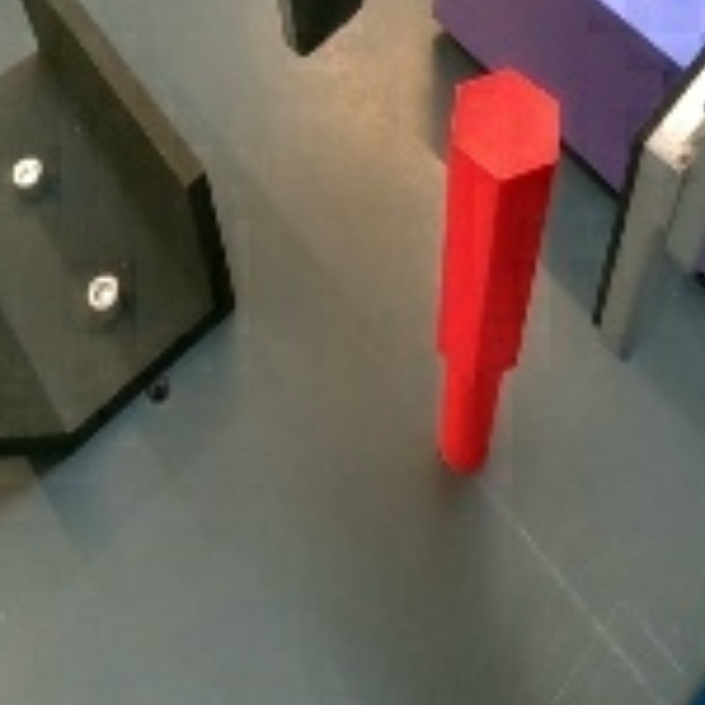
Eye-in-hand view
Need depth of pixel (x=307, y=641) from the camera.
About 198 mm.
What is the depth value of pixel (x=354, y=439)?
About 221 mm.
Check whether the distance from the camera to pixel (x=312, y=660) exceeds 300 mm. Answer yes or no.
No.
